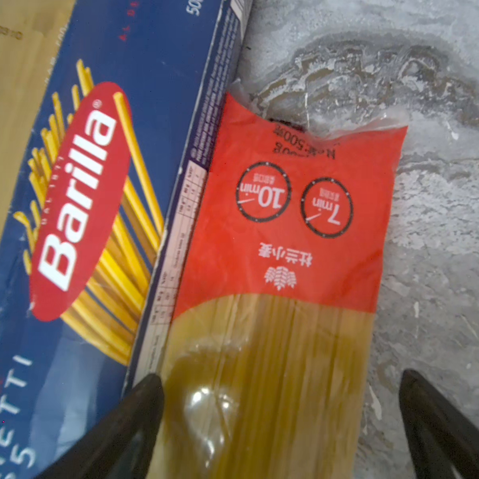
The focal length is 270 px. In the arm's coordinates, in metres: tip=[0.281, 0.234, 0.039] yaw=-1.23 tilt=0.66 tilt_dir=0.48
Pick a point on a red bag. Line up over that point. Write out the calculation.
Red bag: at (287, 208)
Going straight down, the gripper lands at: (274, 387)
Offset right in the picture: about 0.006 m
Offset up in the picture: about 0.058 m
Picture right, in the arm's axes = (cos(yaw), sin(yaw)) = (cos(-1.23), sin(-1.23)) = (0.334, -0.942)
Picture up, in the arm's axes = (-sin(yaw), cos(yaw)) = (0.942, 0.334)
Move = offset right * picture right + offset up * picture up = 0.006 * (0.334, -0.942) + 0.058 * (0.942, 0.334) = (0.057, 0.014) m
Target = tip + move = (0.281, 0.234) + (0.057, 0.014) = (0.338, 0.248) m
Distance to move = sqrt(0.057^2 + 0.014^2) = 0.059 m
Lined up before moving (within 0.02 m)? 0.059 >= 0.02, so no
